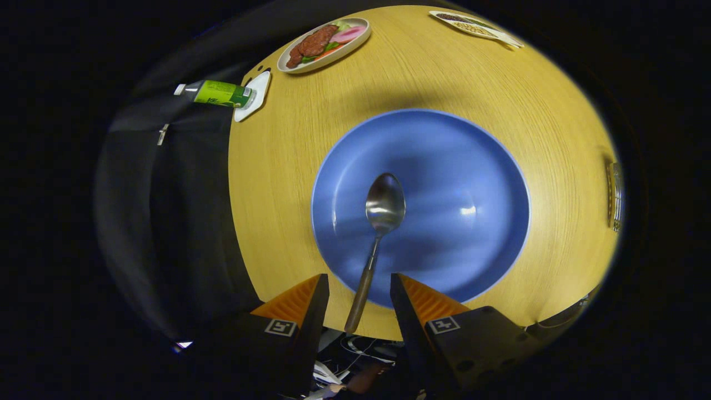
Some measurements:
Input: Tell me how far into the scene the surface at (444, 209) sits, measured from the camera. No need to be exact.
Output: Roughly 6 inches from the viewpoint.
Input: The surface at (498, 164) is how far from the camera? No need to be exact.
Output: Close to 5 inches.
Input: Could you tell me how far apart the surface at (351, 170) and the surface at (276, 126) really are? No need to be exact.
Output: I get 8 inches.
Input: Answer this for the image: the surface at (276, 126) closer to the camera than the surface at (437, 233)? True or false?
Output: false
Input: depth of the surface at (351, 170)
No need to be exact.
Output: Roughly 7 inches.
Input: is the surface at (405, 254) nearer to camera compared to the surface at (328, 83)
True or false?
Output: true
